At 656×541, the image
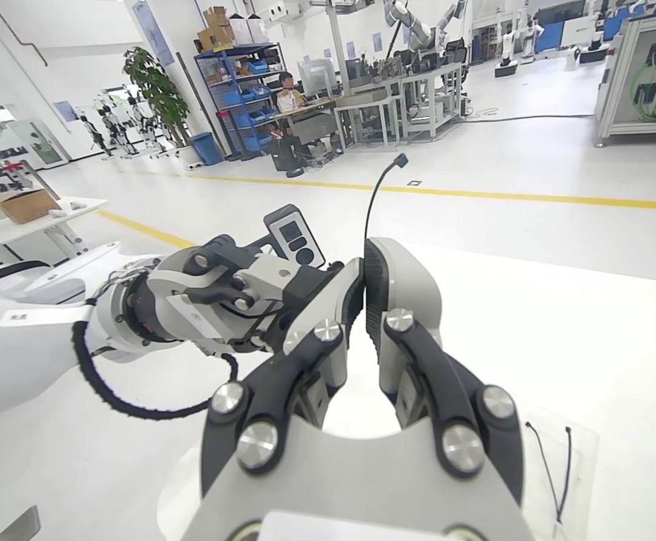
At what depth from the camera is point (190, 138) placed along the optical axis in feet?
16.228

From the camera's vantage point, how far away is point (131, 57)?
14.525 feet

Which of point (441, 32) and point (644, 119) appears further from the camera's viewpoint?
point (441, 32)

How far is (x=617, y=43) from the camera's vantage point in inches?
73.49

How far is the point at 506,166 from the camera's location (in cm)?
233.0

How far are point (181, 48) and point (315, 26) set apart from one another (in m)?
2.121

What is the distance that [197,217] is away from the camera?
3153 mm

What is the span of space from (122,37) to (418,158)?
6.092 m

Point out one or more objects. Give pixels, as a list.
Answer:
- zip tie [371, 201]

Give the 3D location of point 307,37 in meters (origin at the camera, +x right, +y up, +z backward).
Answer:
(-0.345, 4.118, -4.596)

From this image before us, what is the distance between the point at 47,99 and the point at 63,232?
16.453 ft

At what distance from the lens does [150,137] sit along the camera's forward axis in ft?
18.757

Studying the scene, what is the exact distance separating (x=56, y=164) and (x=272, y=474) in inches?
310.70

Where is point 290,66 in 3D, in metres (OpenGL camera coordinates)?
(-0.686, 3.864, -5.003)

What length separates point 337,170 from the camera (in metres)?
3.409

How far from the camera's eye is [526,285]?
1.439 ft

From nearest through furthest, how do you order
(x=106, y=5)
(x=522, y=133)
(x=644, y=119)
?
(x=644, y=119) < (x=522, y=133) < (x=106, y=5)

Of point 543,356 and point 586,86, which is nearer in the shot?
point 543,356
